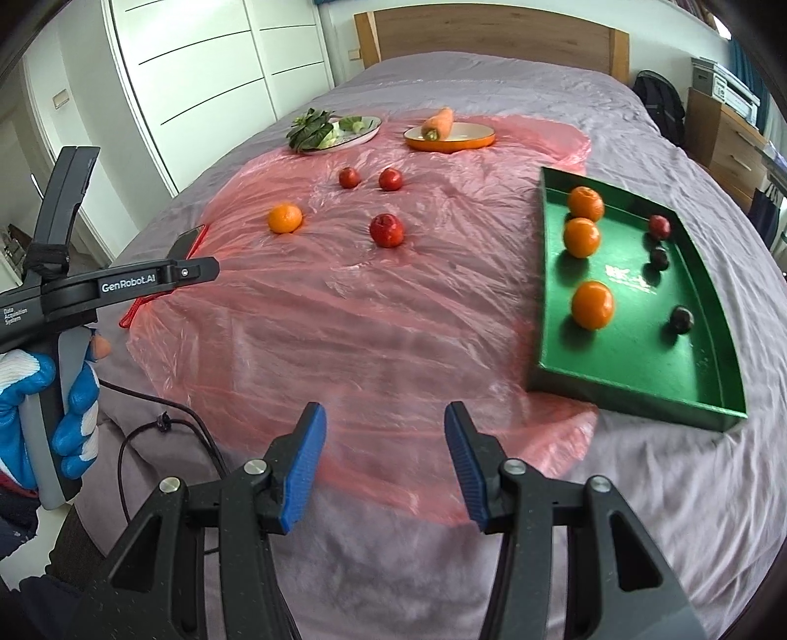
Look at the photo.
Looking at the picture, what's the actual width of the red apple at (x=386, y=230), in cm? 3.5
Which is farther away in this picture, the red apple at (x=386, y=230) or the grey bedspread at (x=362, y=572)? red apple
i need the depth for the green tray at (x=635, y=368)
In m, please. 0.176
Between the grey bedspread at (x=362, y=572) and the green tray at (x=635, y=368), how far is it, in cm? 24.2
